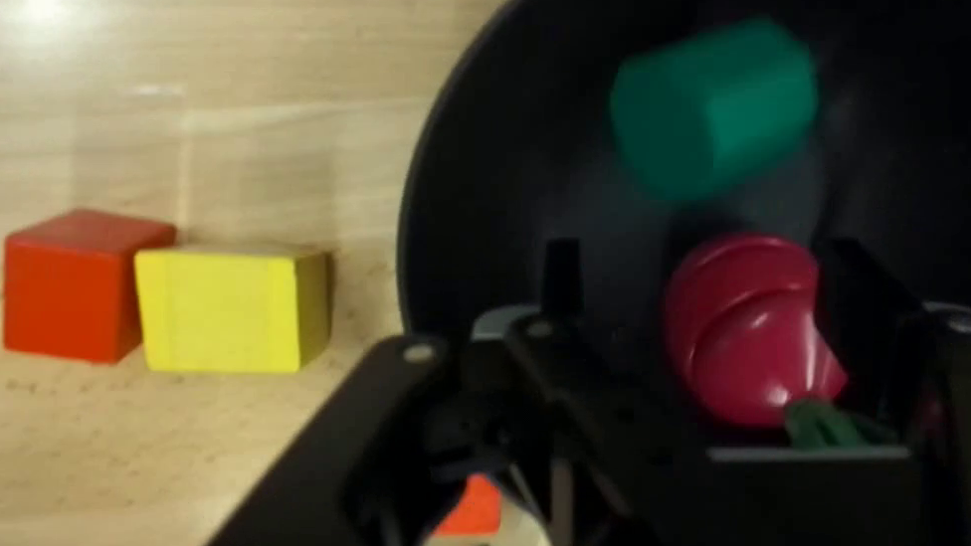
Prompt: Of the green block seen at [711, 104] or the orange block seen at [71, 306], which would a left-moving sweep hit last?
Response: The orange block

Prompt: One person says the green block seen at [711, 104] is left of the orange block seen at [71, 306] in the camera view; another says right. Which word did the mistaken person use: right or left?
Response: Left

